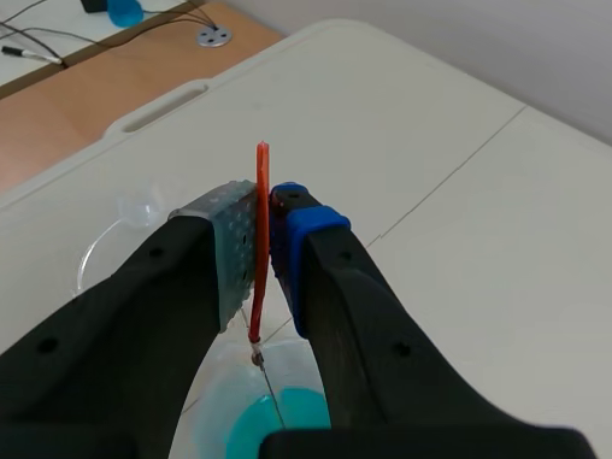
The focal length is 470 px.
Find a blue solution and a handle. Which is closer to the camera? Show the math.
Blue solution: pixel (125, 12), depth ≈ 96.2 cm
Handle: pixel (149, 113), depth ≈ 50.3 cm
Compare the depths: 50.3 < 96.2
Answer: handle
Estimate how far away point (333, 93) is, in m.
0.514
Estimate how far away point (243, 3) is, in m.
0.987
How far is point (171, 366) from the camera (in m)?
0.086
